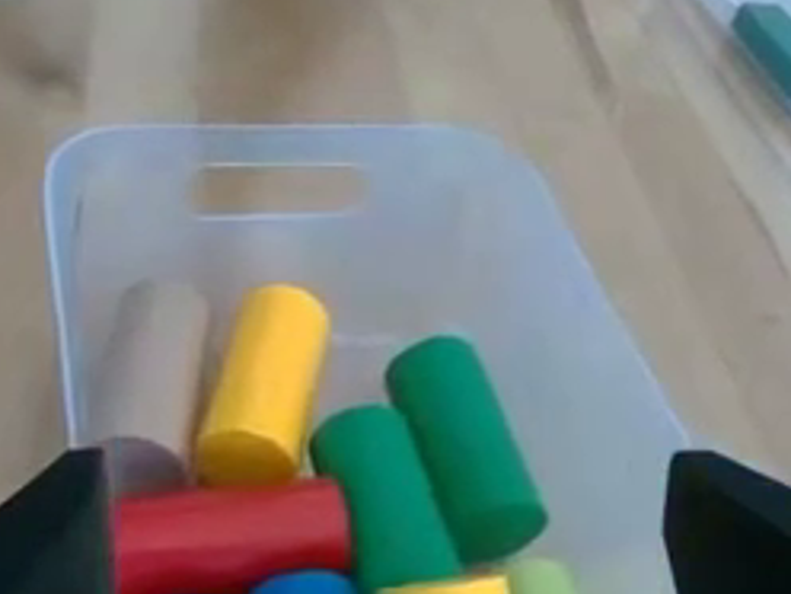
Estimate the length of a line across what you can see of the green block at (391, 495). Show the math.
True size ≈ 2.2 cm
Edge pixels: (349, 512), (426, 483)
Size in pixels = sqrt((426 - 349)^2 + (512 - 483)^2) = 82 px
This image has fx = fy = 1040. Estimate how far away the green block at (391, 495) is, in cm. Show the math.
Depth = focal length * true size / size in pixels = 1040 * 2.2 / 82 = 27.9 cm
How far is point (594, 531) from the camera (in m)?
0.286
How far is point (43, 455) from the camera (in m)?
0.301
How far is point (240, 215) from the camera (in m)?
0.313
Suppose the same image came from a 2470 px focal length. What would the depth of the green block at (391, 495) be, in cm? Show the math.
Depth = focal length * true size / size in pixels = 2470 * 2.2 / 82 = 66.3 cm
